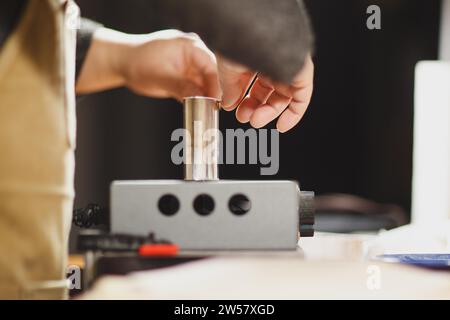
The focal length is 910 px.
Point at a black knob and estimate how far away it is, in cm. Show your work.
Position in the image: (307, 214)
Opposite edges: (307, 191), (307, 236)
Apparent size = 236 - 191 = 45 px
True size ≈ 4.5 cm
Depth = focal length * true size / apparent size = 910 * 4.5 / 45 = 91.0 cm
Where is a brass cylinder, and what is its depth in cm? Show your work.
Position in the image: (201, 138)
Opposite edges: (201, 97), (201, 180)
Apparent size = 180 - 97 = 83 px
True size ≈ 8.3 cm
Depth = focal length * true size / apparent size = 910 * 8.3 / 83 = 91.0 cm
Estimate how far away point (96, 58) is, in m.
1.207
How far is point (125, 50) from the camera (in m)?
1.153
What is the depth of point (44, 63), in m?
0.820
